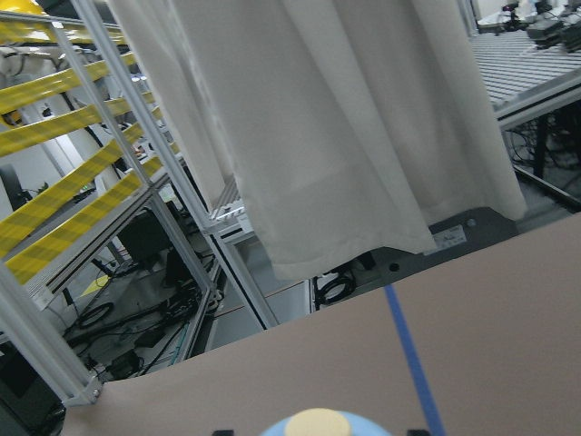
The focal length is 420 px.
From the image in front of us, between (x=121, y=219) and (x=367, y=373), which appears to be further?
(x=121, y=219)

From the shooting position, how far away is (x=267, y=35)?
924mm

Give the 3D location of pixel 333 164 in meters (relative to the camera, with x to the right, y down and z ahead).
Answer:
(0.104, -0.132, 1.015)

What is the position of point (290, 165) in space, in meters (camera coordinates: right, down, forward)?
(-0.001, -0.131, 1.020)

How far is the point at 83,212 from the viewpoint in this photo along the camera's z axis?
1720 millimetres

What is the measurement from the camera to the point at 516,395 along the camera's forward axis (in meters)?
0.293

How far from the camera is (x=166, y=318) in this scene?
2.393 metres

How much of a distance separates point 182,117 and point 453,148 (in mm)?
760

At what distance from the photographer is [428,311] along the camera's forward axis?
407mm

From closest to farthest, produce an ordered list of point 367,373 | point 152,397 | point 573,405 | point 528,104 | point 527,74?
1. point 573,405
2. point 367,373
3. point 152,397
4. point 528,104
5. point 527,74

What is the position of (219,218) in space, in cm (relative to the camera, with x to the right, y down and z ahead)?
(-18.8, -0.3, 111.1)

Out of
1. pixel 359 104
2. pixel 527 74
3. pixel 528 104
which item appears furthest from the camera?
pixel 527 74

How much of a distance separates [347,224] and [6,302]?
760mm

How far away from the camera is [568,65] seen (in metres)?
0.958

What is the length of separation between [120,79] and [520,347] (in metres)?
0.917

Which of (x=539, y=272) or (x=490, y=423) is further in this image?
(x=539, y=272)

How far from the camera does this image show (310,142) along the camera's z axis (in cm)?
100.3

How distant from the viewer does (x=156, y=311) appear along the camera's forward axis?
8.530 feet

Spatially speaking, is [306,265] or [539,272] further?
[306,265]

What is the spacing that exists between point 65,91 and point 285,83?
5.080ft

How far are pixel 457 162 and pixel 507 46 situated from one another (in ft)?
2.342

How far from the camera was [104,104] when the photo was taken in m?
2.110

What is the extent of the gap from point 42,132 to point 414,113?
1.439 metres
